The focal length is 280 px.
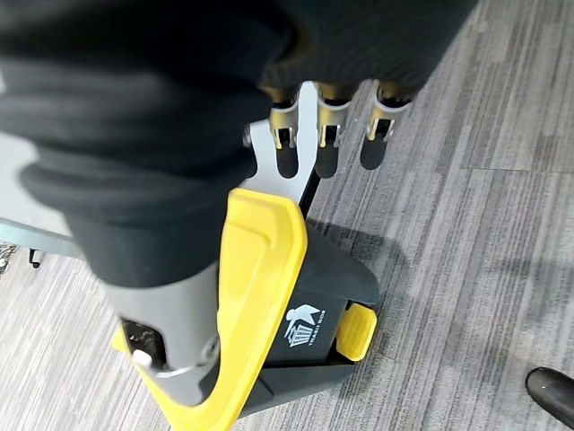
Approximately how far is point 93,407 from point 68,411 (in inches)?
8.32

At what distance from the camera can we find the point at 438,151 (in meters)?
0.682

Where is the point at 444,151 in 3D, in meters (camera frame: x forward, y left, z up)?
(0.674, -0.401, 0.183)

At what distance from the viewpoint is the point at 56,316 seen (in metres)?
1.576

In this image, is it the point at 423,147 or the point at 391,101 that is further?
the point at 423,147

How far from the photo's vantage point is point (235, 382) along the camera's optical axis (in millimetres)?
325

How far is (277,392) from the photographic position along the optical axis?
40.6 centimetres

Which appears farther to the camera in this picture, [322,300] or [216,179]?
[322,300]

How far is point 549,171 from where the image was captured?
549mm

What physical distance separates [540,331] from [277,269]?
1.609 ft

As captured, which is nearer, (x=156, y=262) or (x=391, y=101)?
(x=156, y=262)

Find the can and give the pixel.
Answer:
[270,322]

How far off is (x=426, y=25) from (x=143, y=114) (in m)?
0.061

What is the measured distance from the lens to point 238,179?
0.067 m

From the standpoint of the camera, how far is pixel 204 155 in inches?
2.22

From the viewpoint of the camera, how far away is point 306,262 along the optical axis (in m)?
0.380

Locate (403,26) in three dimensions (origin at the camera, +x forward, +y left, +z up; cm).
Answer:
(6.0, -2.7, 4.3)

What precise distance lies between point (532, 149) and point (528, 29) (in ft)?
1.089
